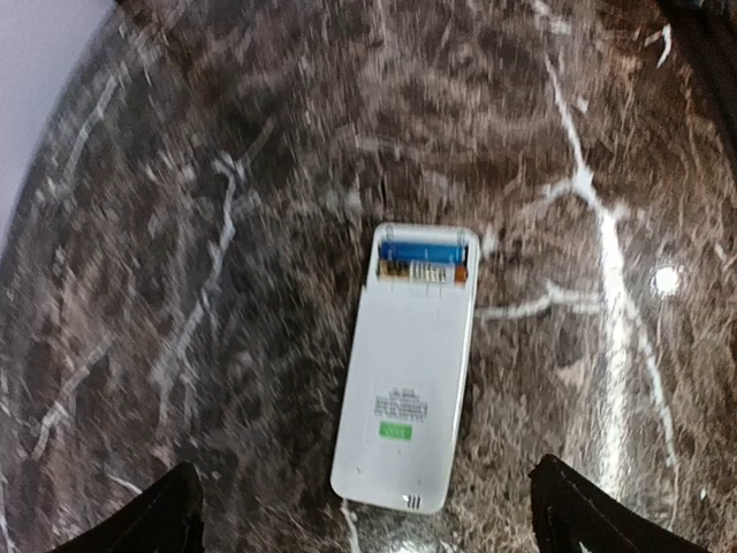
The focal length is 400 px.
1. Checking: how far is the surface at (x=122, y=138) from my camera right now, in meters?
Maybe 0.315 m.
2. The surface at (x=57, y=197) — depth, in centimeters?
Roughly 32.8 cm.
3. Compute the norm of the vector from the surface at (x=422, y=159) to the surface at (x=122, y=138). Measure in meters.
The distance is about 0.286 m.
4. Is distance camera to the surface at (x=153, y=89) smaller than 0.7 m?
Yes
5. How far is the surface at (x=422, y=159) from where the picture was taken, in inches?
I'd estimate 8.7 in.
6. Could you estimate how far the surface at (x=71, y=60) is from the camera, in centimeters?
Approximately 44.3 cm.
